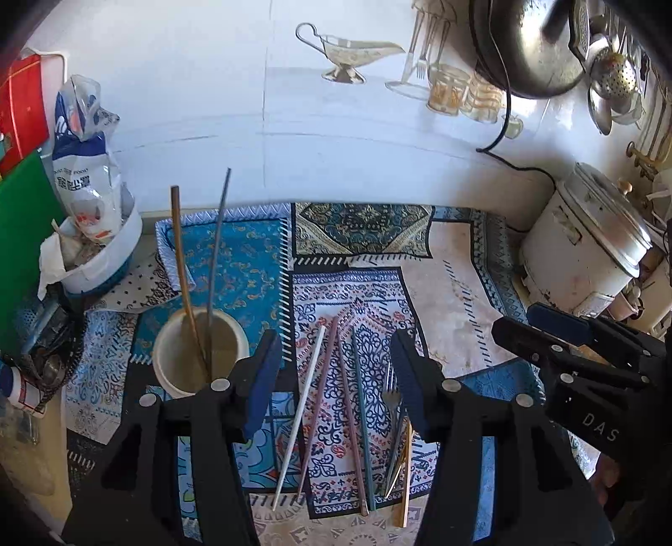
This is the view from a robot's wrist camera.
How do the white chopstick @ (x=299, y=416) and the white cup @ (x=200, y=353) compare, which is closer to the camera?
=> white cup
I want to know how far the fork @ (x=391, y=391) is from the patterned mat @ (x=454, y=303). Use cm. Digits only.
=> 18.1
what depth is the gold chopstick @ (x=181, y=261) at
Use cm. Digits only.
=> 19.6
Which is further into the scene, the patterned mat @ (x=454, y=303) or the fork @ (x=391, y=391)?
=> patterned mat
Check whether the distance from the camera to the teal chopstick @ (x=363, y=420) is below 10 centimeters. Write 1 for yes and 0 for no.
=> 0
In this picture, how far from the camera is the spot at (x=221, y=170) (cm)? Digits only.
=> 33.7
Checking: how far is the spot at (x=172, y=353) from my camera right now (cm)? Digits only.
=> 19.9
